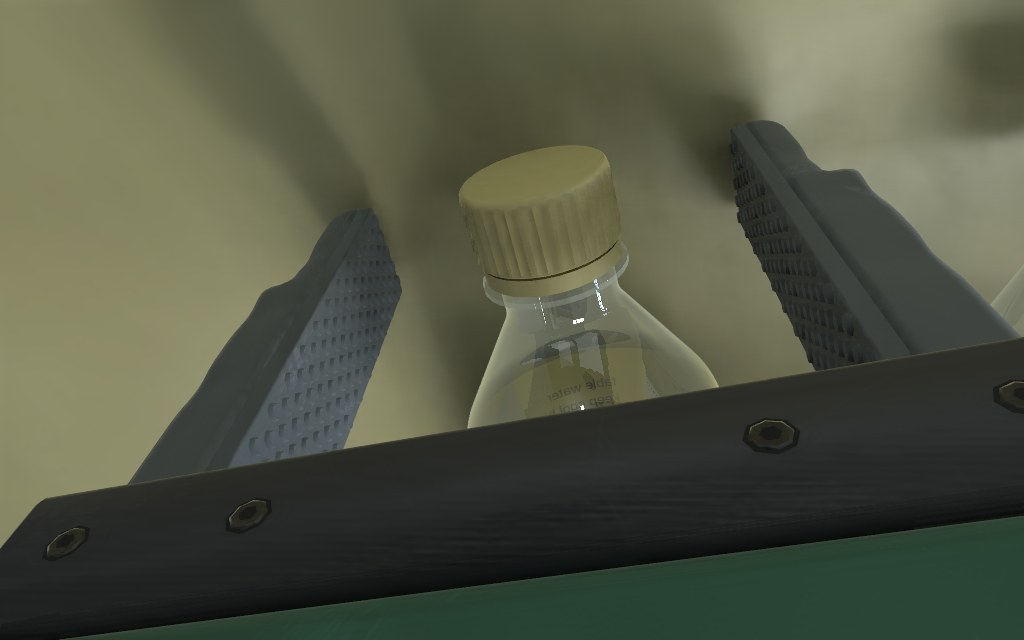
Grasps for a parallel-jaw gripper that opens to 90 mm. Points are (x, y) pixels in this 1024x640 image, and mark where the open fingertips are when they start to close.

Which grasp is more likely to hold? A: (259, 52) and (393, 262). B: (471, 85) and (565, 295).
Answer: B

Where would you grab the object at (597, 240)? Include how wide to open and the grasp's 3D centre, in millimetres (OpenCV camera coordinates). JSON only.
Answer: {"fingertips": [[405, 137], [663, 253]], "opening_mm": 64, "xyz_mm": [6, -28, 172]}

